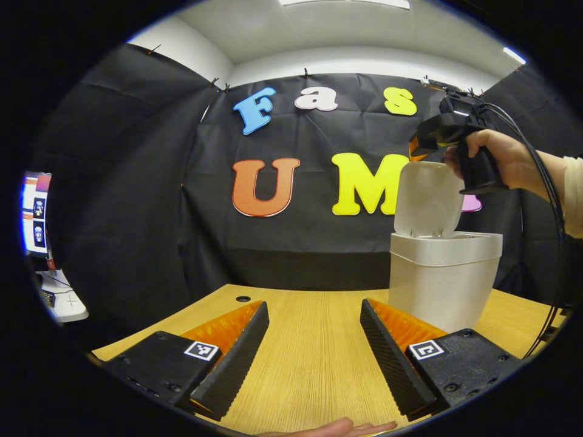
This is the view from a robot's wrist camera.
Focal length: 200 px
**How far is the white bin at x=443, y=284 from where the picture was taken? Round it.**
20 centimeters

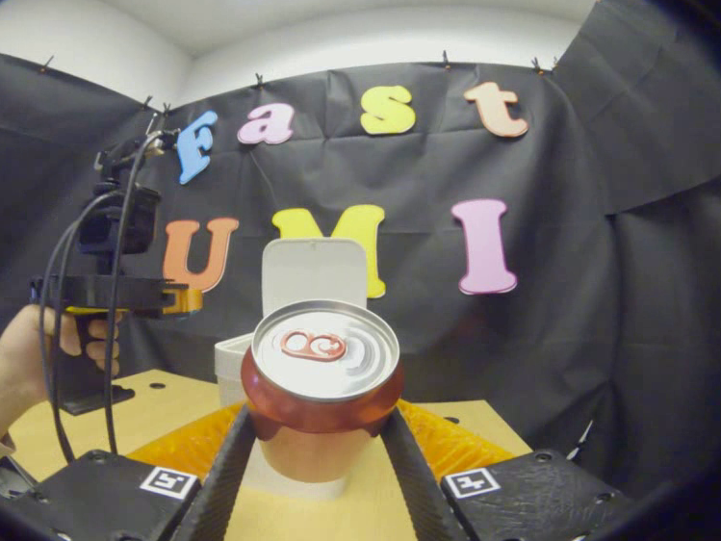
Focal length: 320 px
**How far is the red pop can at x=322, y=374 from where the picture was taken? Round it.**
10 centimeters

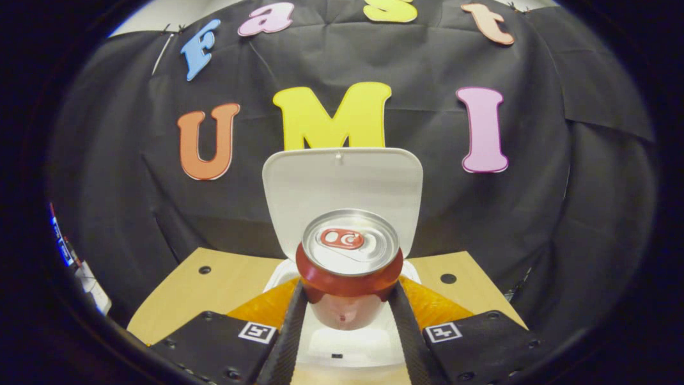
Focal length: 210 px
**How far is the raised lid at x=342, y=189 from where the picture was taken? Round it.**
24 centimeters

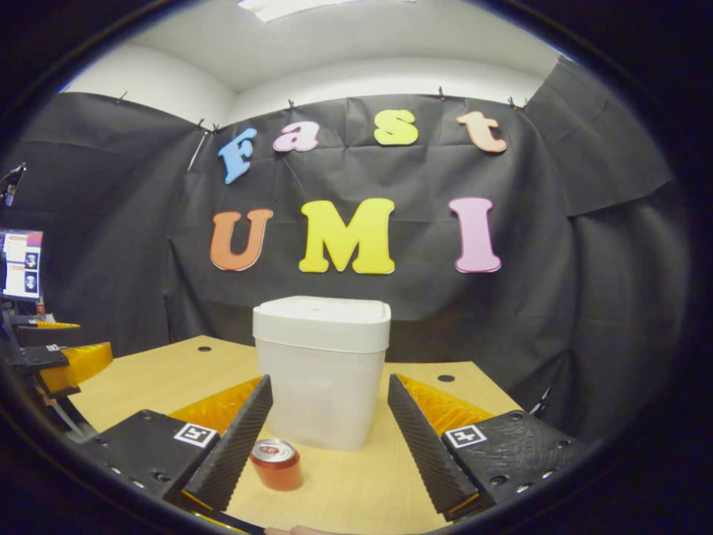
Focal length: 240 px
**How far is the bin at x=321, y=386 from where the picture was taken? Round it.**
28 centimeters

